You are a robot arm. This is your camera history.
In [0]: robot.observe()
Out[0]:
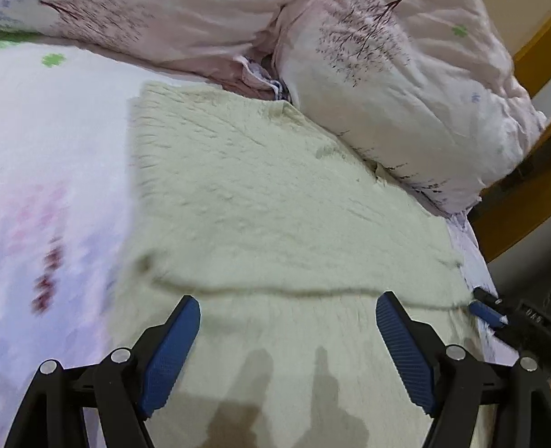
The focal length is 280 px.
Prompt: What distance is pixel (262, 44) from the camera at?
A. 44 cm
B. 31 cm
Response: B

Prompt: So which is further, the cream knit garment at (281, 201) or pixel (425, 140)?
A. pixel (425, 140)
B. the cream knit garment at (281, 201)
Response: A

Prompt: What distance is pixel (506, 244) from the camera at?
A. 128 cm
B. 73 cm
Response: A

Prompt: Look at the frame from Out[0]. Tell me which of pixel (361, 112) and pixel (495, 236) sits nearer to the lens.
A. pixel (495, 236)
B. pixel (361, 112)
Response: B

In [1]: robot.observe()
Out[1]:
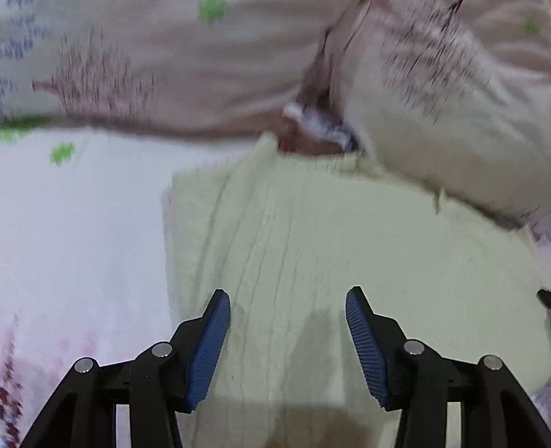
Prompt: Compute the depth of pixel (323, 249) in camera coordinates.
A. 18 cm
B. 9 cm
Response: A

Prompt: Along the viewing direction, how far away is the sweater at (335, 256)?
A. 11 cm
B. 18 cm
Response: B

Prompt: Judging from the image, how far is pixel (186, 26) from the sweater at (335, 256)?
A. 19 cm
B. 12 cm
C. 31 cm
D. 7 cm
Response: A

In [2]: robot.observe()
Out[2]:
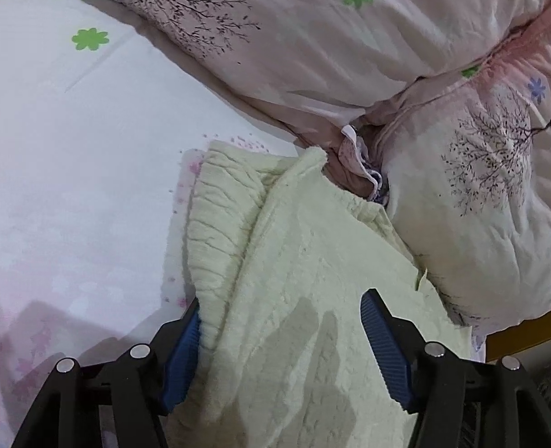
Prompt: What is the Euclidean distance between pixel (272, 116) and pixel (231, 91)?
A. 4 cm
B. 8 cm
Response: A

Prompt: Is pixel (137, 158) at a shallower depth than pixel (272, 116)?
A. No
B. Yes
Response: B

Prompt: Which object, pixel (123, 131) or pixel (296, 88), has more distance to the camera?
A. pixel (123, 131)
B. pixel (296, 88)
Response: B

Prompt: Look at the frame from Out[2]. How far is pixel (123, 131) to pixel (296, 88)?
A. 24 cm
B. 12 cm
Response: B

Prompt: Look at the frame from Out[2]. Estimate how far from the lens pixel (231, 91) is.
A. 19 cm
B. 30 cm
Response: A

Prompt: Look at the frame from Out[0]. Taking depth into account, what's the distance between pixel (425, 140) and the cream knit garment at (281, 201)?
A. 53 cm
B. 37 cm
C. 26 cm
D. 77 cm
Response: C

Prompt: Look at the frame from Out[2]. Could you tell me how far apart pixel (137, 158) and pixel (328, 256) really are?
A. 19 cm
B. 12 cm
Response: B

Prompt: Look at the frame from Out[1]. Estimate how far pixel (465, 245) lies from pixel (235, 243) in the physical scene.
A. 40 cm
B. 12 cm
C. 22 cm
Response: C

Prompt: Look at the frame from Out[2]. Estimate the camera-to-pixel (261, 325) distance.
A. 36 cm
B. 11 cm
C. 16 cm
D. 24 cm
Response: B

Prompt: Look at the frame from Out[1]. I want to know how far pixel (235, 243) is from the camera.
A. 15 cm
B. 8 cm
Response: A

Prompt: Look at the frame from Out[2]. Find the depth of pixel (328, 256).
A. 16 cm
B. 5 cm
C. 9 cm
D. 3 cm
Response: A

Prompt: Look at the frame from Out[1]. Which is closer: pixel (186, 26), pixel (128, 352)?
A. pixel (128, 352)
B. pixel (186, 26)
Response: A

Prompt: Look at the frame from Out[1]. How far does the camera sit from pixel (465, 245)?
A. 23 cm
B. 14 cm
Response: A

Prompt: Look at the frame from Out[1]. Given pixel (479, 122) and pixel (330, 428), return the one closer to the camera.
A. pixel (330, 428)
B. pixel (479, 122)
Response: A

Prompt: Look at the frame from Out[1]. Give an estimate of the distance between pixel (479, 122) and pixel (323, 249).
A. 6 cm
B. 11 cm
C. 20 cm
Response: C

